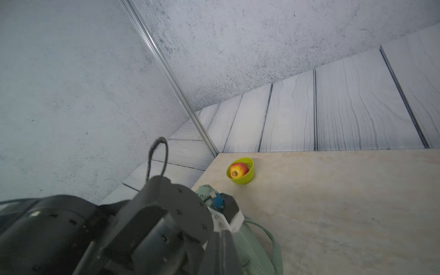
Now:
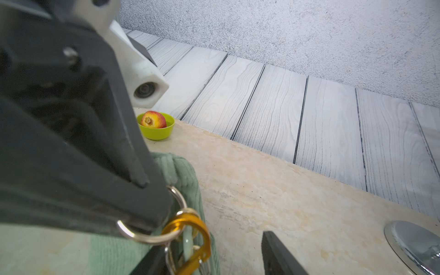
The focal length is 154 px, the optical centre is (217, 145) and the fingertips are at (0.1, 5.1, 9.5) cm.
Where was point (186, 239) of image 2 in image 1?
out of view
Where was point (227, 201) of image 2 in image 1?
[328, 232]
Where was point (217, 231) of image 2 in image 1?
[325, 269]
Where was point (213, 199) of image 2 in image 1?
[311, 232]
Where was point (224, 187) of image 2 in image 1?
[321, 215]
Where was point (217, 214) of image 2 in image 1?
[320, 248]
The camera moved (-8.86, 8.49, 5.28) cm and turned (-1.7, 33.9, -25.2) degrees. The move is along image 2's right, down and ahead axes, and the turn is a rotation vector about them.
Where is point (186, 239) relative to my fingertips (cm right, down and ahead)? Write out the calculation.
Same point in image 1: out of view, so can't triangulate
Estimated depth: about 8.0 cm
Right of the camera: about -1.6 cm
Down from the camera: about 4.6 cm
Offset = (right, down, depth) - fingertips = (-1.6, 4.6, 8.0) - (0.1, 5.1, 9.5) = (-1.7, -0.5, -1.5) cm
Would closing now pinch that exact spot? maybe
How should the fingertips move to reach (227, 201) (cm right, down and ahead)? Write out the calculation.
Same point in image 1: (328, 232)
Lens distortion: small, but non-square pixels can throw off triangulation
Estimated depth: about 32.7 cm
Right of the camera: about 2.0 cm
Down from the camera: about 11.2 cm
Offset = (right, down, depth) - fingertips = (2.0, 11.2, 32.7) - (0.1, 5.1, 9.5) = (1.9, 6.1, 23.2) cm
Would closing now pinch that exact spot? no
